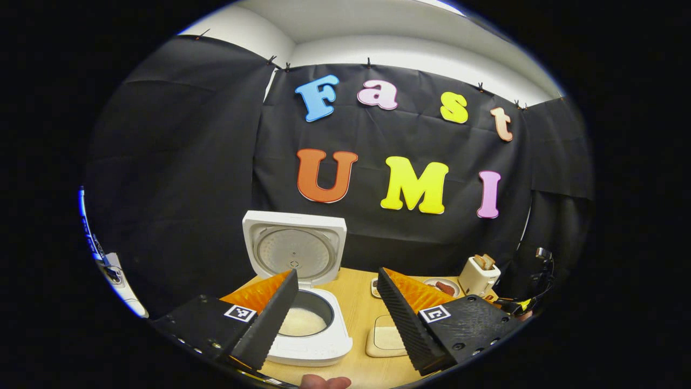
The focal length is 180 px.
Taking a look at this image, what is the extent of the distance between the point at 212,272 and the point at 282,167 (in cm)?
75.9

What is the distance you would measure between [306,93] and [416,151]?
0.750 m

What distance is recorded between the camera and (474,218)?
0.721 m

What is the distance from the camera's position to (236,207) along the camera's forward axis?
0.768 metres

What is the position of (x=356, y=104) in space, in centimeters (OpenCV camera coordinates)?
(6.4, -57.4, 81.9)

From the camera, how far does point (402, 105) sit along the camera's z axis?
2.552 feet

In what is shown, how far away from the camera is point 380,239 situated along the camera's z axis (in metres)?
0.821

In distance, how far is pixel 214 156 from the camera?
2.032 feet

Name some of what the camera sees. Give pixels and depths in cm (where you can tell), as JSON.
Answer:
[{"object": "shallow square dish", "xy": [387, 337]}, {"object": "wooden table", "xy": [359, 313], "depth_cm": 44.4}, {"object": "toaster", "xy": [478, 275], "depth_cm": 45.4}, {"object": "rice cooker", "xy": [302, 302], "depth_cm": 39.8}]

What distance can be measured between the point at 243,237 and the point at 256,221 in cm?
65.2

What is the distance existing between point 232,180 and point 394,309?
0.904m

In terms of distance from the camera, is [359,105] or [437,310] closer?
[437,310]

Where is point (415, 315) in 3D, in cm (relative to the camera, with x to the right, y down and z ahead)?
(3.9, 7.3, 6.7)

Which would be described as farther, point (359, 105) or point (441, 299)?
point (359, 105)

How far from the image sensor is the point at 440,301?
0.076 metres

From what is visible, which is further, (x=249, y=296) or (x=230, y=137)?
(x=230, y=137)

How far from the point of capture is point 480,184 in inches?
27.30

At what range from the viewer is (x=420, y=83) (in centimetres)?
72.7
